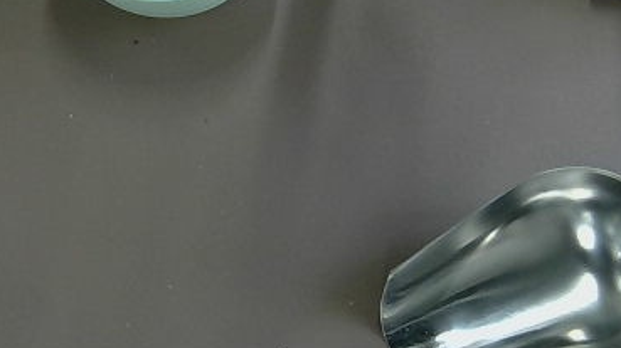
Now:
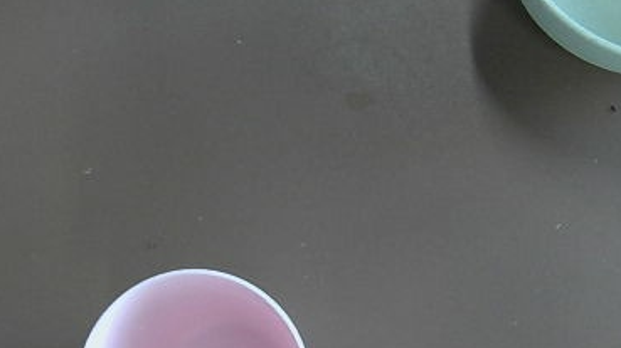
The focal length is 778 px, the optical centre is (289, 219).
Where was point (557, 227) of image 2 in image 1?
[69, 117]
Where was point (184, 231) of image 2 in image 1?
out of view
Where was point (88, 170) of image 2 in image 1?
out of view
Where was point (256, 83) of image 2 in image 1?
out of view
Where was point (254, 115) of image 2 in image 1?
out of view
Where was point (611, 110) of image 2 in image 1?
[135, 43]
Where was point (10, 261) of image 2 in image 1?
out of view
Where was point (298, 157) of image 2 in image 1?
out of view
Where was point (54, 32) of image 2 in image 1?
out of view
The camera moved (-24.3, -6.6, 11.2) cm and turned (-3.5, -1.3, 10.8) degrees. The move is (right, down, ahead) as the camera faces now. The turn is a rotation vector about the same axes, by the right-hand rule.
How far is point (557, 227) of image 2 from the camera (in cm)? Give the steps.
Same point in image 1: (69, 117)
Lens distortion: small
Without the rotation = (69, 117) rotated by (3.5, 1.3, -10.8) degrees = (66, 111)
Disparity in x = 66 − 557 = -491 px
Pixels from centre = 66 − 289 = -223 px
Depth = (focal length × move right − pixels from centre × move ahead) / disparity = (778 × (-24.3) − (-223) × 11.2) / (-491) = (-18905.4 − (-2497.6)) / (-491) = -16407.8 / (-491) = 33.4 cm
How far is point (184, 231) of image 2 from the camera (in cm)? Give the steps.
Same point in image 1: out of view, so can't triangulate
Depth by eye ≈ 34.7 cm
